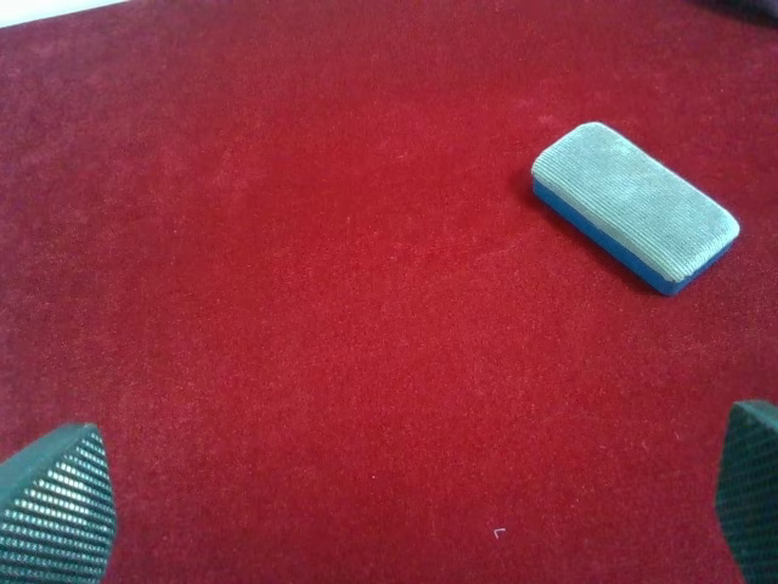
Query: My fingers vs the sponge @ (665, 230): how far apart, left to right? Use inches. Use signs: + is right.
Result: 5.7
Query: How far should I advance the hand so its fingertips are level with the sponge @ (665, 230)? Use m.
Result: 0.276
